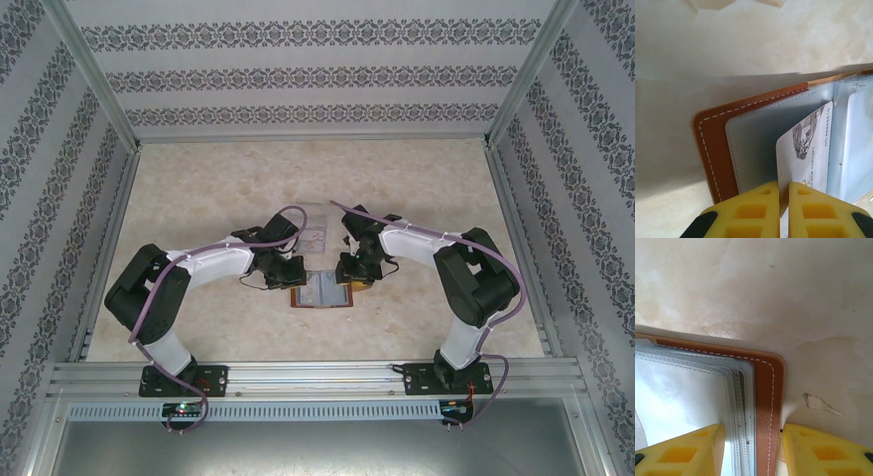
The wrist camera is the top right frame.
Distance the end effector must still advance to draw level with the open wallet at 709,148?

I'd say 0.006m.

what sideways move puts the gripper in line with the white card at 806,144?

Best guess: 0.011m right.

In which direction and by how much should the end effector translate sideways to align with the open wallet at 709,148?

Approximately 0.035m left.

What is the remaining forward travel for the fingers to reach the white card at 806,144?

Estimated 0.017m.

